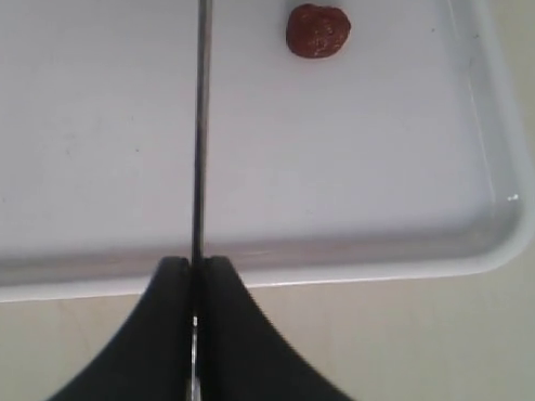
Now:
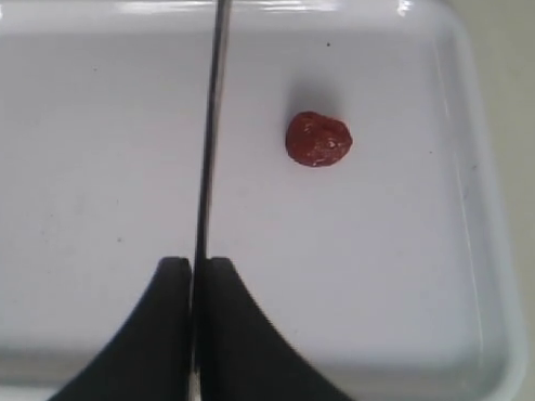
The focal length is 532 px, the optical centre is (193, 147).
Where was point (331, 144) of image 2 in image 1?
[330, 31]
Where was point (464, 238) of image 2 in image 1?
[470, 104]
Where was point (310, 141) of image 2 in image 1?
[309, 32]
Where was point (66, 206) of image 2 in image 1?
[86, 125]
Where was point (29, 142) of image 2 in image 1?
[46, 73]
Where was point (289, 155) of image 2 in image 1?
[290, 50]
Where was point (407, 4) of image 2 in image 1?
out of view
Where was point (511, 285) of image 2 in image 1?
[519, 139]
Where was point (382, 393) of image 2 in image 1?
[398, 253]
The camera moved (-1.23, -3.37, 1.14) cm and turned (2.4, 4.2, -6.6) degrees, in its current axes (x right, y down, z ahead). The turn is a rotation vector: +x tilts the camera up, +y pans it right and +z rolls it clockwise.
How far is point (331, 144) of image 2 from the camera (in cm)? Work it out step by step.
In image 1: (330, 31)
Lens distortion: small
Corrected for the turn = (330, 31) rotated by (-2.4, -4.2, 6.6) degrees = (299, 70)
Shift in y = 70 - 144 = -74 px
Pixels from centre = 70 - 147 = -77 px
Depth = (focal length · move down - pixels from centre · move ahead) / shift = (532 · (-3.37) - (-77) · 1.14) / (-74) = (-1792.84 - (-87.78)) / (-74) = -1705.06 / (-74) = 23.0 cm
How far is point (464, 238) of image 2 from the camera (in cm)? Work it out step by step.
In image 1: (470, 104)
Lens distortion: small
Corrected for the turn = (470, 104) rotated by (-2.4, -4.2, 6.6) degrees = (424, 156)
Shift in y = 156 - 238 = -82 px
Pixels from centre = 156 - 147 = 9 px
Depth = (focal length · move down - pixels from centre · move ahead) / shift = (532 · (-3.37) - 9 · 1.14) / (-82) = (-1792.84 - 10.26) / (-82) = -1803.1 / (-82) = 22.0 cm
